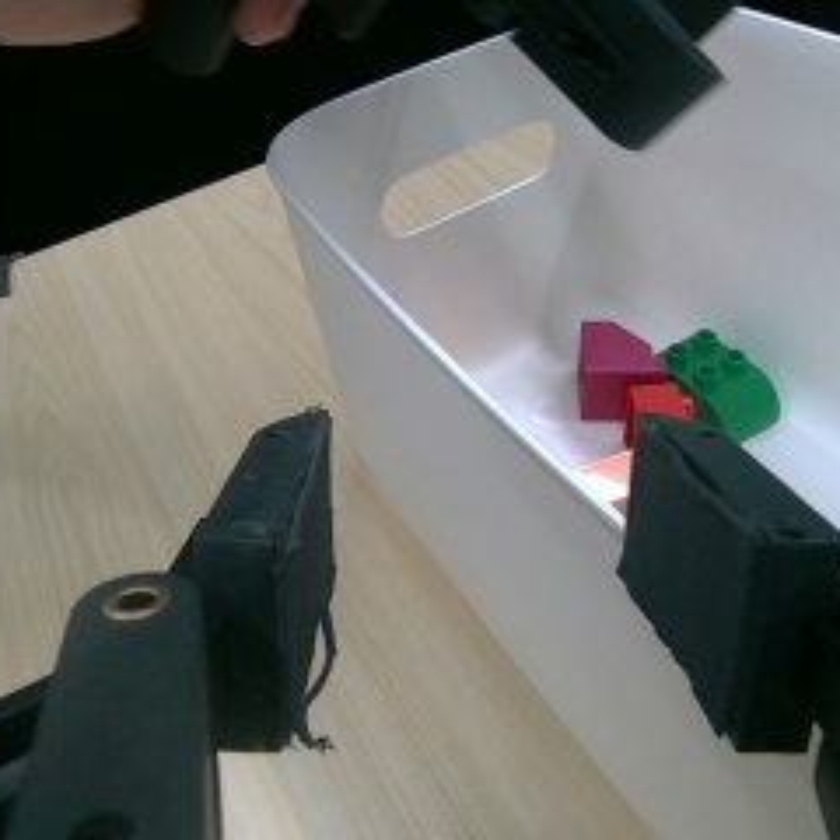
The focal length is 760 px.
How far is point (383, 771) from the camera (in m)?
0.249
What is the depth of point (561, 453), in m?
0.324
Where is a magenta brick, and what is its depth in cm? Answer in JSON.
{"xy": [621, 365], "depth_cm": 31.0}
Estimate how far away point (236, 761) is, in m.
0.257
